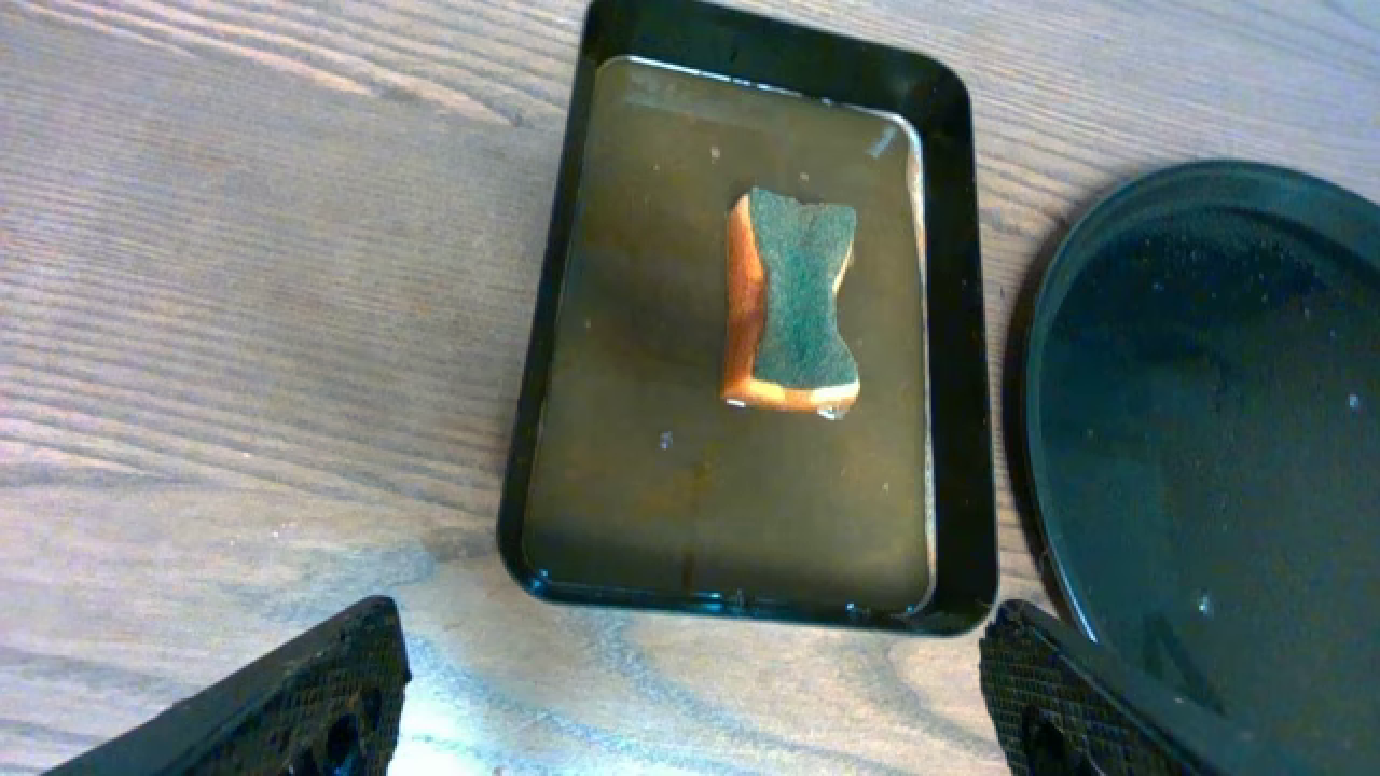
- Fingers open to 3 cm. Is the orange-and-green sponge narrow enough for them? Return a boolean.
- False
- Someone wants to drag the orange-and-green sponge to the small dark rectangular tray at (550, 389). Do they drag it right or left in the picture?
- Left.
